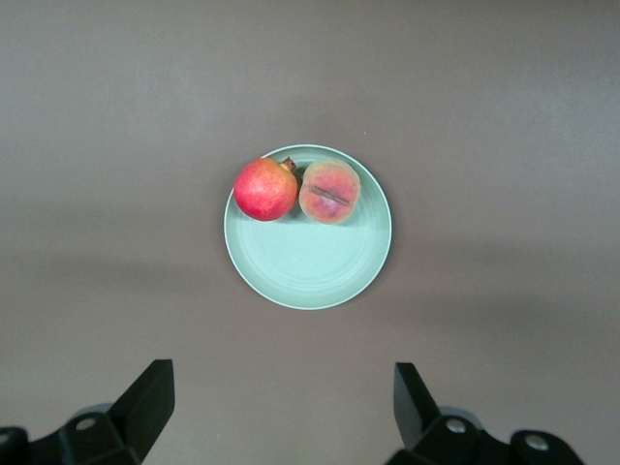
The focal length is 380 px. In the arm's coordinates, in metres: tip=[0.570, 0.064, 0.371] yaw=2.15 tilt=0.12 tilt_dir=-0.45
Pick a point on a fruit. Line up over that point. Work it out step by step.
Fruit: at (330, 186)
Spot straight below the gripper: (328, 230)
Error right in the picture ≈ 0.007 m
Error up in the picture ≈ 0.065 m
Picture right, in the arm's axes = (cos(yaw), sin(yaw)) = (cos(2.15), sin(2.15)) = (-0.547, 0.837)
Picture up, in the arm's axes = (-sin(yaw), cos(yaw)) = (-0.837, -0.547)
Move = error right · picture right + error up · picture up = 0.007 · (-0.547, 0.837) + 0.065 · (-0.837, -0.547) = (-0.058, -0.030) m
Goal = tip + move = (0.570, 0.064) + (-0.058, -0.030) = (0.512, 0.034) m
Distance to move = √((-0.058)² + (-0.030)²) = 0.065 m
Lined up before the move (within 0.02 m)? 0.065 ≥ 0.02, so no
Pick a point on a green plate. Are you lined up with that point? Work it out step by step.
Green plate: at (304, 263)
Spot straight below the gripper: (328, 230)
Error right in the picture ≈ -0.035 m
Error up in the picture ≈ -0.048 m
Picture right, in the arm's axes = (cos(yaw), sin(yaw)) = (cos(2.15), sin(2.15)) = (-0.547, 0.837)
Picture up, in the arm's axes = (-sin(yaw), cos(yaw)) = (-0.837, -0.547)
Move = error right · picture right + error up · picture up = -0.035 · (-0.547, 0.837) + (-0.048) · (-0.837, -0.547) = (0.059, -0.003) m
Goal = tip + move = (0.570, 0.064) + (0.059, -0.003) = (0.629, 0.061) m
Distance to move = √(0.059² + (-0.003)²) = 0.059 m
Lined up (within 0.02 m)? 0.059 ≥ 0.02, so no
